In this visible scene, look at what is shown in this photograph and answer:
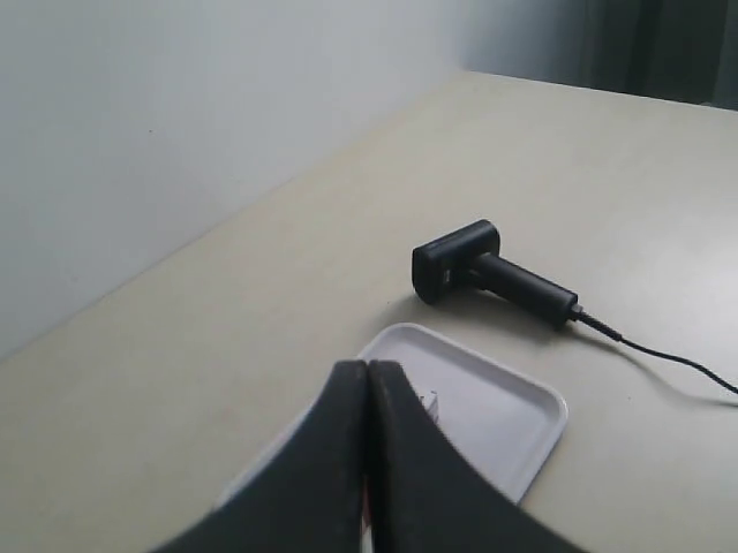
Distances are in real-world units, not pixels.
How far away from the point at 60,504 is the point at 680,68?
1.600 m

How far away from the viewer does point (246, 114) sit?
2.522 feet

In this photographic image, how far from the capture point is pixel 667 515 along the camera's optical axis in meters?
0.407

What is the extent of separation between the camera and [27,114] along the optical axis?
572 mm

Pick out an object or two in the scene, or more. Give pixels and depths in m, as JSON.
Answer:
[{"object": "scanner", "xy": [484, 273], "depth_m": 0.600}, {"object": "tray", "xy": [507, 421], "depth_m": 0.486}]

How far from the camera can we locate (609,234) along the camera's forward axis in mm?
662

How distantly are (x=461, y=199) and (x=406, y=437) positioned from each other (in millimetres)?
699

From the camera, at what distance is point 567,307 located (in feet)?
1.792

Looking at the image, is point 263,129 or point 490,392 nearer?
point 490,392

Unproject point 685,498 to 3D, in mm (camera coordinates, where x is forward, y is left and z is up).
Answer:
(415, -231, -179)

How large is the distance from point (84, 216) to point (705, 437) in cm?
65.0

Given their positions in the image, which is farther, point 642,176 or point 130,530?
point 642,176

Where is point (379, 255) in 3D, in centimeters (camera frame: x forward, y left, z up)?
(69.5, -1.6, -0.5)

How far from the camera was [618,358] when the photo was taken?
52.1 cm

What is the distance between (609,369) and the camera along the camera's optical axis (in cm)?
51.4

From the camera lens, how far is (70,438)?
542 millimetres

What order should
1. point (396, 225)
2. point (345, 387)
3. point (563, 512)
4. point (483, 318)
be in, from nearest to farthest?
point (345, 387) < point (563, 512) < point (483, 318) < point (396, 225)

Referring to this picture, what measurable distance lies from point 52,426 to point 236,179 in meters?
0.384
